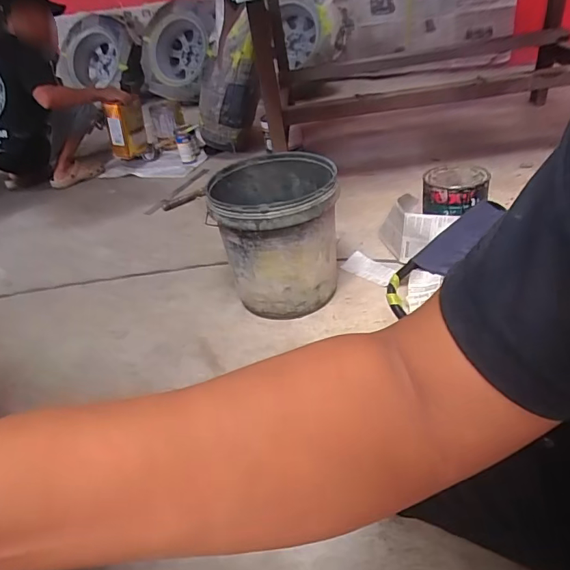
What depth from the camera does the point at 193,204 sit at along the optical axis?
1739mm

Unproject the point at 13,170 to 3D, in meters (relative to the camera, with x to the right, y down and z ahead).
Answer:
(-1.206, -0.508, 2.009)

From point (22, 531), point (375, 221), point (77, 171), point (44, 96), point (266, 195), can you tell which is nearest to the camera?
point (22, 531)

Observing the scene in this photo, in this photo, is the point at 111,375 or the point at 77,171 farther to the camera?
the point at 77,171

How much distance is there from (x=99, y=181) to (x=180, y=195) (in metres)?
0.479

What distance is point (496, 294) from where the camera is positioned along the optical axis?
0.198 meters

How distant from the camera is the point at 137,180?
207.7 centimetres

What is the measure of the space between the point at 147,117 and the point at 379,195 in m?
1.371

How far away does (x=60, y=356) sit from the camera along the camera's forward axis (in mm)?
1108

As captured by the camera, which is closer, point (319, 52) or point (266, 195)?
point (266, 195)

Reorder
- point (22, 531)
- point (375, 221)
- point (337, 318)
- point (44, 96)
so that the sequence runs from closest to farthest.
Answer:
1. point (22, 531)
2. point (337, 318)
3. point (375, 221)
4. point (44, 96)

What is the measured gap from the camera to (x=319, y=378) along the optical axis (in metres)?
0.210

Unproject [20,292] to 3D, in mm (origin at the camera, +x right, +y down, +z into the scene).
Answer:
(-820, 24, 1405)

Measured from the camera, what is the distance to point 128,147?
6.687ft

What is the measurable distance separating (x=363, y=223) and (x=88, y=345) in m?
0.890

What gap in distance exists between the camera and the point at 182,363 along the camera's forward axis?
40.83 inches

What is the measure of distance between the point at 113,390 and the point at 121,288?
0.413m

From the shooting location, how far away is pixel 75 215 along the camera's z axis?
1.744 m

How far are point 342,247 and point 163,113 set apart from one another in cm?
139.4

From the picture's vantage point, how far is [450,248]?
31.51 inches

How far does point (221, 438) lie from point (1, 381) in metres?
1.112

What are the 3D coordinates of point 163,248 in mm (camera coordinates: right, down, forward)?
(-406, -122, 1506)

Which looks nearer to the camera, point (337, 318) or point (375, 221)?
point (337, 318)
